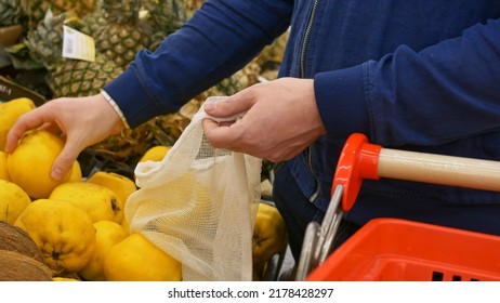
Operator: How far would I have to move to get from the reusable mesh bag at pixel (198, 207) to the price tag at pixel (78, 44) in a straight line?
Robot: Around 61.0 centimeters.
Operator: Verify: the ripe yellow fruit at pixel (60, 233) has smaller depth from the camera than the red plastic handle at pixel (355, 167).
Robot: no
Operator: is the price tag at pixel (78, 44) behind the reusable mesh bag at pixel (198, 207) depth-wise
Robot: yes
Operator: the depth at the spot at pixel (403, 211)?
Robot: Roughly 119.1 centimeters from the viewpoint.
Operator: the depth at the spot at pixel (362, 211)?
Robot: Somewhere near 120.1 centimeters.
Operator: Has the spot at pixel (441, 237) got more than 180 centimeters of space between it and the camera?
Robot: no
